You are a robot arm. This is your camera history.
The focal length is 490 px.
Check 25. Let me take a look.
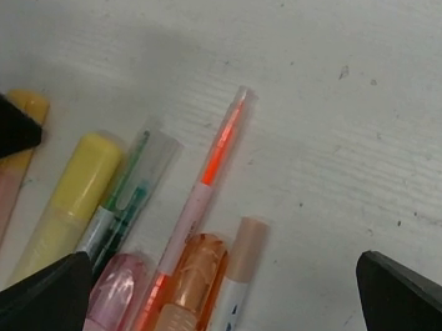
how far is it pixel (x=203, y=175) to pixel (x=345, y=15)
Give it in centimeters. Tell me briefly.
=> Pixel (x=203, y=175) and pixel (x=345, y=15) sit about 10.6 cm from each other.
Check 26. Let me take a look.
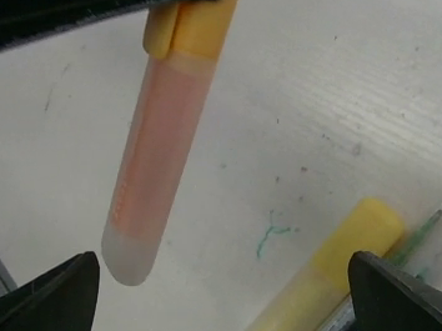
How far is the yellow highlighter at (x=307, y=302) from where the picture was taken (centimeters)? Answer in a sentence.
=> The estimated depth of the yellow highlighter at (x=307, y=302) from the camera is 21.7 cm.
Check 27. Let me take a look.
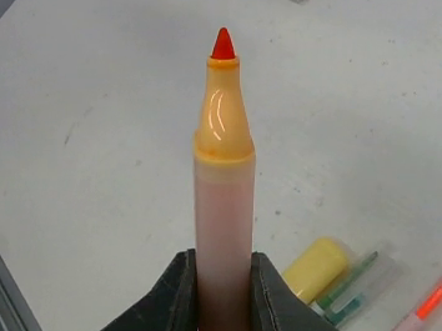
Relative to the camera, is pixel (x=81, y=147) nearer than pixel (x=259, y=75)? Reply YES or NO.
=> NO
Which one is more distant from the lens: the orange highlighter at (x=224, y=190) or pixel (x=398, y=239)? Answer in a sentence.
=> For the orange highlighter at (x=224, y=190) versus pixel (x=398, y=239), the deeper object is pixel (x=398, y=239).
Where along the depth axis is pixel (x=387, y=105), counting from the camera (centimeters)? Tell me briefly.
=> In camera coordinates, pixel (x=387, y=105) has a depth of 31.7 cm.
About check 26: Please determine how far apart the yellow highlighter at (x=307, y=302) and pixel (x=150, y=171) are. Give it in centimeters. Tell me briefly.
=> The yellow highlighter at (x=307, y=302) and pixel (x=150, y=171) are 11.4 cm apart.
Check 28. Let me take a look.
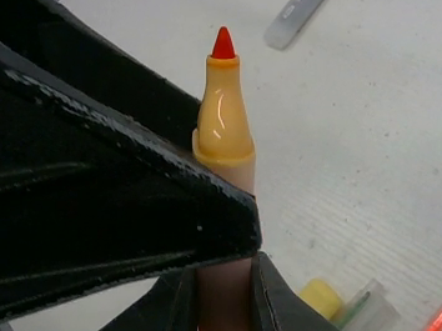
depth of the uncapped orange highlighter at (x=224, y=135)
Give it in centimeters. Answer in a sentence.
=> Seen from the camera, the uncapped orange highlighter at (x=224, y=135) lies at a depth of 10.4 cm.
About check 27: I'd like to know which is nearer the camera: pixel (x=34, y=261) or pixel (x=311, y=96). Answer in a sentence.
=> Looking at pixel (x=34, y=261) and pixel (x=311, y=96), the camera sits closer to pixel (x=311, y=96).
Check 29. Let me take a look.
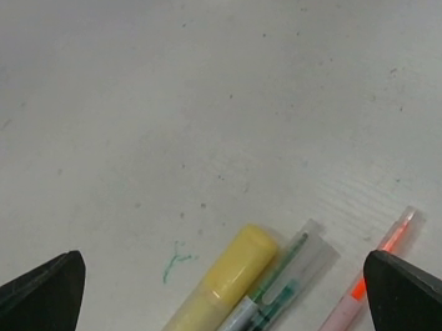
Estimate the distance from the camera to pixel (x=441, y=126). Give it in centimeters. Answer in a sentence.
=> Seen from the camera, pixel (x=441, y=126) lies at a depth of 24.9 cm.
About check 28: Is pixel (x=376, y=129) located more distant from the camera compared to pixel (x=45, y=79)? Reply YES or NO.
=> YES
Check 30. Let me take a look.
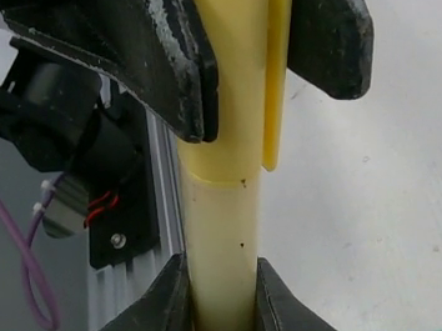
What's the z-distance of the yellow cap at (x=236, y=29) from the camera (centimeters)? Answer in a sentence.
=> The yellow cap at (x=236, y=29) is at a depth of 6.8 cm.
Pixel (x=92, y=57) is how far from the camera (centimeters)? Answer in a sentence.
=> From the viewpoint of this photo, pixel (x=92, y=57) is 8.7 cm away.
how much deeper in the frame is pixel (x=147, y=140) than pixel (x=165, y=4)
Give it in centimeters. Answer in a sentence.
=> Subtracting the depth of pixel (x=165, y=4) from that of pixel (x=147, y=140) gives 41.9 cm.
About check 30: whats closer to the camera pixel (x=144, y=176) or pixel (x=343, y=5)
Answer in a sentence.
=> For pixel (x=144, y=176) versus pixel (x=343, y=5), closer to the camera is pixel (x=343, y=5).
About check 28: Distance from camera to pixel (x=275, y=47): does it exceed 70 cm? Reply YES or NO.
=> NO
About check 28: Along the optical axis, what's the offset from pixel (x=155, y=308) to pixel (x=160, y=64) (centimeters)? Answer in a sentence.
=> From the camera, pixel (x=160, y=64) is more distant than pixel (x=155, y=308) by 38.5 cm.
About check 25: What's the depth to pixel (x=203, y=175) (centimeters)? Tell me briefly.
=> The z-distance from the camera to pixel (x=203, y=175) is 24.5 cm.
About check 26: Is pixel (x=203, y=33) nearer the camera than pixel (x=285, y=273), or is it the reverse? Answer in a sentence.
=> Looking at pixel (x=203, y=33) and pixel (x=285, y=273), the camera sits closer to pixel (x=203, y=33).
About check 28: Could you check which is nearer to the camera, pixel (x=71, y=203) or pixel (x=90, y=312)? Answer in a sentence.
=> Comparing pixel (x=71, y=203) and pixel (x=90, y=312), the smaller distance from the camera belongs to pixel (x=71, y=203).
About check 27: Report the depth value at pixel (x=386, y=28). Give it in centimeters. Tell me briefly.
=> From the lens, pixel (x=386, y=28) is about 34.2 cm away.
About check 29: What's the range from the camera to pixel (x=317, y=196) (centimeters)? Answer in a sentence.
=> Relative to the camera, pixel (x=317, y=196) sits at a depth of 26.7 cm.
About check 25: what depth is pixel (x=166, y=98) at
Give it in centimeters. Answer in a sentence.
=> Seen from the camera, pixel (x=166, y=98) lies at a depth of 26.0 cm.
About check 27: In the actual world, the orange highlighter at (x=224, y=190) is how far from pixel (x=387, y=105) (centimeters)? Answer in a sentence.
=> The actual distance between the orange highlighter at (x=224, y=190) and pixel (x=387, y=105) is close to 24.0 cm.
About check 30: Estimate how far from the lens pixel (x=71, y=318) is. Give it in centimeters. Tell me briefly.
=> The distance between the lens and pixel (x=71, y=318) is 42.5 cm.
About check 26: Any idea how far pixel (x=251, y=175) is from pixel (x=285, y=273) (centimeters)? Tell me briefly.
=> As the crow flies, pixel (x=251, y=175) to pixel (x=285, y=273) is 5.8 cm.
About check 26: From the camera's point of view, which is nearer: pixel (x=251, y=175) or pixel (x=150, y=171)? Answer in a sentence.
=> Comparing pixel (x=251, y=175) and pixel (x=150, y=171), the smaller distance from the camera belongs to pixel (x=150, y=171).
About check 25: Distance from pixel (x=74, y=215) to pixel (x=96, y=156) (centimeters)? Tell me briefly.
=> The Euclidean distance from pixel (x=96, y=156) to pixel (x=74, y=215) measures 3.1 cm.
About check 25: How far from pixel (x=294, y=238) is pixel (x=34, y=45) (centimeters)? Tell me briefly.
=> As the crow flies, pixel (x=34, y=45) to pixel (x=294, y=238) is 18.2 cm.
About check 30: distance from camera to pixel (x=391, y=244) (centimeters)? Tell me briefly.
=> The range from the camera to pixel (x=391, y=244) is 32.0 cm.
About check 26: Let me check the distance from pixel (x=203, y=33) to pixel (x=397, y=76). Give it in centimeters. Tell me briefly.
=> Between pixel (x=203, y=33) and pixel (x=397, y=76), the distance is 14.9 cm.
